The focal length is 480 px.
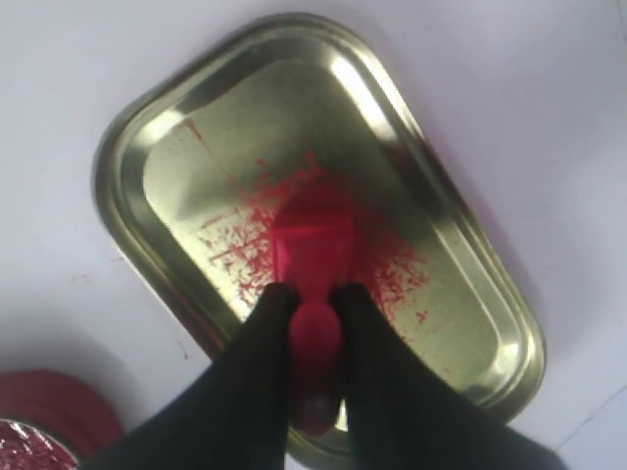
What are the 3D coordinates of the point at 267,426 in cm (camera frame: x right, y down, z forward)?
(-0.8, 3.8, 8.6)

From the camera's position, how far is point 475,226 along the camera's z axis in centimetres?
13.9

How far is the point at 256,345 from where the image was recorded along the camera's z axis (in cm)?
9.3

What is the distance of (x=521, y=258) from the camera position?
0.144 m

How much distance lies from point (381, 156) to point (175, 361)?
0.095 m

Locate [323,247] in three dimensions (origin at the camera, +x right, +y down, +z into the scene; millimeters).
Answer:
(3, 8, 108)

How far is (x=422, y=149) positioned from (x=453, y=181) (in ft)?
0.046

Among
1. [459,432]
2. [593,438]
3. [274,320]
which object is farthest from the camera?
[593,438]

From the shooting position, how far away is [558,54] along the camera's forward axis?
130 mm

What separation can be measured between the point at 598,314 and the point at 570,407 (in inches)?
1.29

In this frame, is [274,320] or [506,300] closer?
[274,320]

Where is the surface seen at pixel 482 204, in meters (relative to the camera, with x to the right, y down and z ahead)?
(0.049, -0.002, 0.141)

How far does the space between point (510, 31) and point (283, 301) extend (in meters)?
0.092

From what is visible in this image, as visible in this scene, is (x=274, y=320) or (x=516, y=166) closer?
(x=274, y=320)

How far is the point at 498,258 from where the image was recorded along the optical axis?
141mm

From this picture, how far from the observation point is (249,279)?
5.77 inches

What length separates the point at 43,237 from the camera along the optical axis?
0.496ft

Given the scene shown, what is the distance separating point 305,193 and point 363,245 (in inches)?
0.87

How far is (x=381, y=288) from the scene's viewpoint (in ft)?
0.460

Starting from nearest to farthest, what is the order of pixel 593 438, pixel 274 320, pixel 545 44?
pixel 274 320 → pixel 545 44 → pixel 593 438

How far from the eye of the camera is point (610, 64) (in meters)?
0.130

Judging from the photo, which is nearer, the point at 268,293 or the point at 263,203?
the point at 268,293

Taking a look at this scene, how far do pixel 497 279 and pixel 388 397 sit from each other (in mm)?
82
